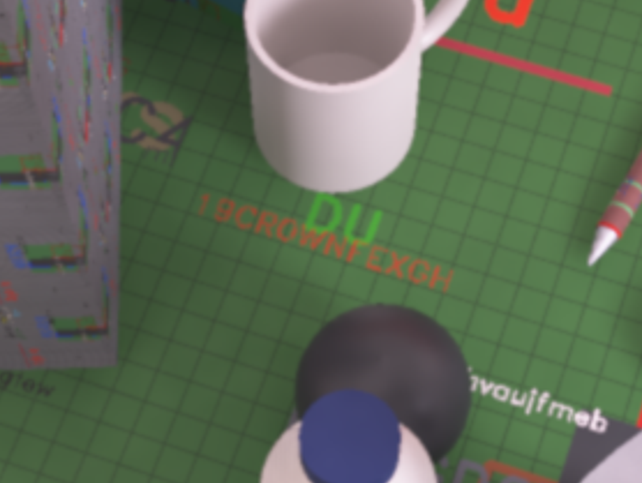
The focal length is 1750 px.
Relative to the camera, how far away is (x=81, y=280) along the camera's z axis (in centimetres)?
61.7

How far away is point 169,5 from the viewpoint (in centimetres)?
76.6

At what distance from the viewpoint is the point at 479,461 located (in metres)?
0.68

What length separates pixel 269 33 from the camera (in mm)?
710

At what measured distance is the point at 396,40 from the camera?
71.7 centimetres

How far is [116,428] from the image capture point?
68.2 centimetres

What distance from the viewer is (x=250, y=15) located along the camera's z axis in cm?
66.8

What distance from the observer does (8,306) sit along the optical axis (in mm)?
635
